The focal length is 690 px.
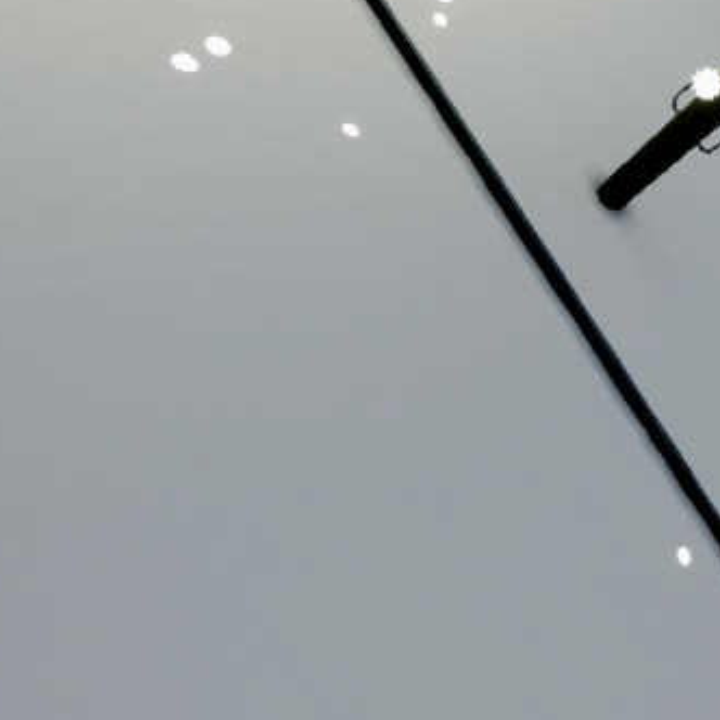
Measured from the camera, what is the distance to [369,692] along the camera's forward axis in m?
3.04

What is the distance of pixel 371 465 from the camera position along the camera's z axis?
3382 millimetres

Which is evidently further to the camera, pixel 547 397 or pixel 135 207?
pixel 547 397

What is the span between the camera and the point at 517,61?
449 cm

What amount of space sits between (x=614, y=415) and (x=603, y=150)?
1.84m

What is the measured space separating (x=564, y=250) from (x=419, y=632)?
231cm

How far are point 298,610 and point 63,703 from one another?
0.86 metres

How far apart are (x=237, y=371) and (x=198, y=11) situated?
6.83ft

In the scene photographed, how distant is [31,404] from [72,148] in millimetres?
1233

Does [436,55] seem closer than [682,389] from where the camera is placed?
No

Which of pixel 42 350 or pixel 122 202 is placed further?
pixel 122 202

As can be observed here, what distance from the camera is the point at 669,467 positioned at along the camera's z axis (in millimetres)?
3922

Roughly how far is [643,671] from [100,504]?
2.72m

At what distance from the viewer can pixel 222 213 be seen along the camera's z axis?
11.9ft

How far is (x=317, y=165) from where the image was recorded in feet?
12.8

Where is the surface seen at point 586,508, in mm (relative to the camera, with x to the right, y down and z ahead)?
(1253, 815, 3662)

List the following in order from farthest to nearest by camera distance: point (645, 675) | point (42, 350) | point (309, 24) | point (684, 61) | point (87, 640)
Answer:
point (684, 61) > point (309, 24) > point (645, 675) > point (42, 350) > point (87, 640)

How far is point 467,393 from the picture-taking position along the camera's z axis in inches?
145

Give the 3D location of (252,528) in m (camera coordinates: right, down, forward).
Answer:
(-0.43, 0.72, 3.13)

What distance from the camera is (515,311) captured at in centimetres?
396

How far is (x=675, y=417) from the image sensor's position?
3873 millimetres

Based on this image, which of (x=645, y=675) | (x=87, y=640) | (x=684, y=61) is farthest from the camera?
(x=684, y=61)

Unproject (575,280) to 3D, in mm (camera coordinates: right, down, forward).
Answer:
(1305, -479, 3998)
